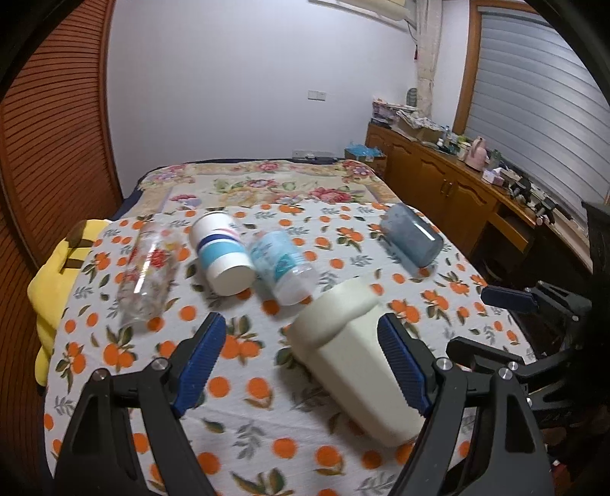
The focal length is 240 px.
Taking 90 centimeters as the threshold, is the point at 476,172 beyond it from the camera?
yes
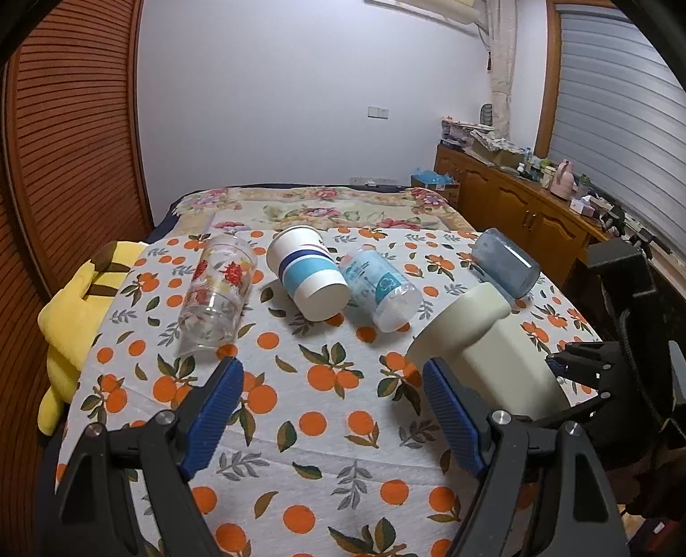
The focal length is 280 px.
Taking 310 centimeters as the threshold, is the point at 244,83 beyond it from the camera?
no
